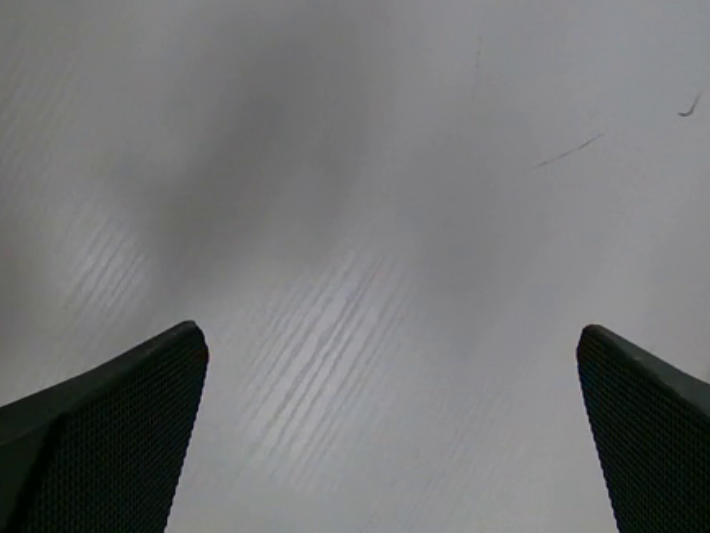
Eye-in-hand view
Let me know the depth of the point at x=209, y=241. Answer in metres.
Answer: around 0.257 m
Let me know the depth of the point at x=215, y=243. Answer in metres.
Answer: around 0.257 m
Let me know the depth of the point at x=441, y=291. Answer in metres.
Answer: around 0.281 m
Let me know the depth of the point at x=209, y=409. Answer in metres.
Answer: around 0.268 m
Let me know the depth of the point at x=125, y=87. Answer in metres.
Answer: around 0.241 m
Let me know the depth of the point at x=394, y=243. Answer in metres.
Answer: around 0.273 m
